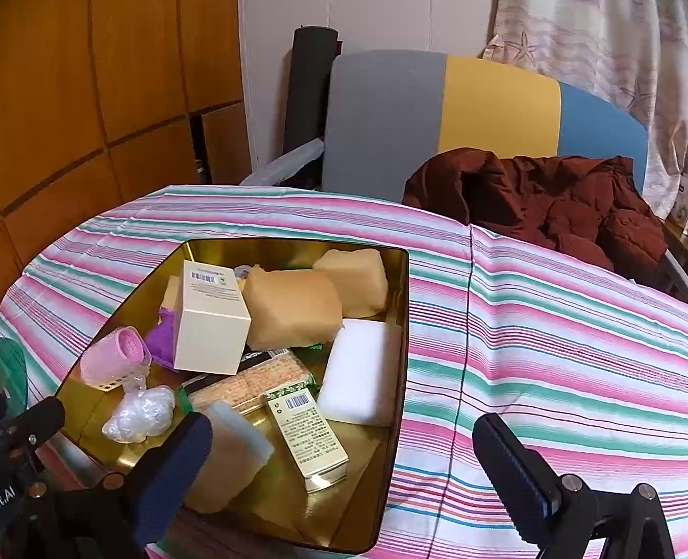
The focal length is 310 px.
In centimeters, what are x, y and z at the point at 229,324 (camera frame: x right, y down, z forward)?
(-8.0, 3.0, 20.6)

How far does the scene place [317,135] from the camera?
1.096 meters

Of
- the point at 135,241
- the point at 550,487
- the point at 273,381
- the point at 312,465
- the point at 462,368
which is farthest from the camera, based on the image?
the point at 135,241

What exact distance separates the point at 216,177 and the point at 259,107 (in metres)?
0.414

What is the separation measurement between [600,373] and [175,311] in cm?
42.3

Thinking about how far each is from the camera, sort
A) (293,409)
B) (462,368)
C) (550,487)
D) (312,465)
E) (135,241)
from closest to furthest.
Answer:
(550,487), (312,465), (293,409), (462,368), (135,241)

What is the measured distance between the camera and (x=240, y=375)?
22.6 cm

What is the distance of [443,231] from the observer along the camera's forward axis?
0.462 meters

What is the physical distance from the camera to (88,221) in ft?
1.983

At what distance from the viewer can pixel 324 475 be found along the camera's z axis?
15.8 centimetres

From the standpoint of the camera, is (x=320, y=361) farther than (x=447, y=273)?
No

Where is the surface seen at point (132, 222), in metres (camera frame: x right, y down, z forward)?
(-0.451, -0.138, 0.560)

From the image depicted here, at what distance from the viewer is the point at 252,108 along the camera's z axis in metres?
1.299

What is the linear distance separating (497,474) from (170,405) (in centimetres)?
22.5

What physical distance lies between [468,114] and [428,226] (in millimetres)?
612

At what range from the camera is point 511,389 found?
0.241 meters

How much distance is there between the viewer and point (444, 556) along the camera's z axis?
0.132 m

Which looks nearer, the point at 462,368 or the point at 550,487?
the point at 550,487

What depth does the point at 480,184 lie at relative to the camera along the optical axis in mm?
561

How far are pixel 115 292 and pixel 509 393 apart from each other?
50.5cm

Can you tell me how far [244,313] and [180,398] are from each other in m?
0.089

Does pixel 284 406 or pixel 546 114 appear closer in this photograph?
pixel 284 406

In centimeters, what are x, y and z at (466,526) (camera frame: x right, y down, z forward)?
(8.4, 16.1, 14.8)
